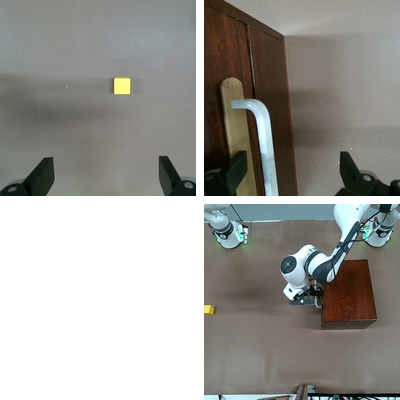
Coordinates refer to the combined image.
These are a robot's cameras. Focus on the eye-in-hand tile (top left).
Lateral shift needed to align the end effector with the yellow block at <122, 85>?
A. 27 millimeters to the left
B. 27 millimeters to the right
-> B.
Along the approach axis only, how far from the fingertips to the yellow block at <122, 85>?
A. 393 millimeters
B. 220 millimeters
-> A.
